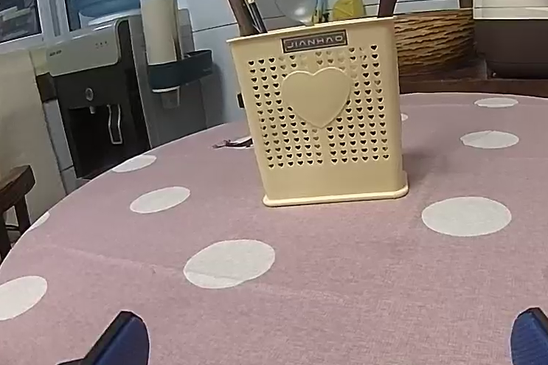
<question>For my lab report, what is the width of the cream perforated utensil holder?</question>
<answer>about 13.0 cm</answer>
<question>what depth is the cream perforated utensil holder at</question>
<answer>about 36.8 cm</answer>
